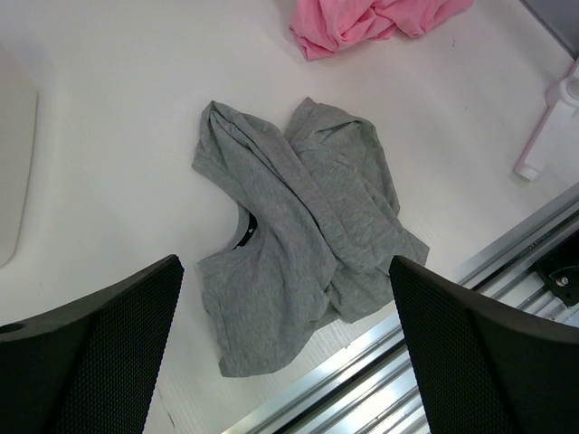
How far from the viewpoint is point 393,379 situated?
425 mm

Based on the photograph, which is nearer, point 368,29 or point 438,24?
point 368,29

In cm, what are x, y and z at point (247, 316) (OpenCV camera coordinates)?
(-4.5, 9.9, 36.3)

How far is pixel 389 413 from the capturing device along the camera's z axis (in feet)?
1.35

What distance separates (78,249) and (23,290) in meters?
0.07

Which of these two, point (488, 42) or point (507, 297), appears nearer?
point (507, 297)

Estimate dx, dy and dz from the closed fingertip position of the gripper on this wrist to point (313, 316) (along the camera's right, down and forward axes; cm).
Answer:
(2.6, 8.1, 22.1)

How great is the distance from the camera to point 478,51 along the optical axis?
1.928 feet

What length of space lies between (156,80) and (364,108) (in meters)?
0.31

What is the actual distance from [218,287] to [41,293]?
222mm

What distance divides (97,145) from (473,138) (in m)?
0.55

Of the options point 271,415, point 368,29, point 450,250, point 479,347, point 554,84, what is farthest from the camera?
point 554,84

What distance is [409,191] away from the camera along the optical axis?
0.50 meters

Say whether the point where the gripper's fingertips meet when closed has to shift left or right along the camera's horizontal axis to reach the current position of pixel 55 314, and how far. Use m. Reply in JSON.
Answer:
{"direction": "left", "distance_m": 0.057}

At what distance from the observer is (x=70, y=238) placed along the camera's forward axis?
437 mm

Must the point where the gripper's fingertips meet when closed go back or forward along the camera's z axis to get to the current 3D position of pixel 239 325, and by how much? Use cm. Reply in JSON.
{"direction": "forward", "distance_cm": 21.2}

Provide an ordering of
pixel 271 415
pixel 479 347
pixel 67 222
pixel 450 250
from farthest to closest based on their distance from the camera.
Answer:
pixel 450 250
pixel 67 222
pixel 271 415
pixel 479 347

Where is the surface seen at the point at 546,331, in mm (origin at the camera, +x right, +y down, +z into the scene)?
(52, 23, 71)

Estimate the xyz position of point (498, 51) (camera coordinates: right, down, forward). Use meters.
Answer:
(0.353, -0.288, 0.592)

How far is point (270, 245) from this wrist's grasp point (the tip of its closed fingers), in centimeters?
24.3

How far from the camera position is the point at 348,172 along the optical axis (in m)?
0.43

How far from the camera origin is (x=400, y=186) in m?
0.50

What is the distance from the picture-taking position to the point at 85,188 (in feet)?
1.50

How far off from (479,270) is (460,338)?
0.45 meters

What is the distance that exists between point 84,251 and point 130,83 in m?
0.25

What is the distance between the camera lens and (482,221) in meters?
0.50

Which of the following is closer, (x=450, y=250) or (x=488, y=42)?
(x=450, y=250)
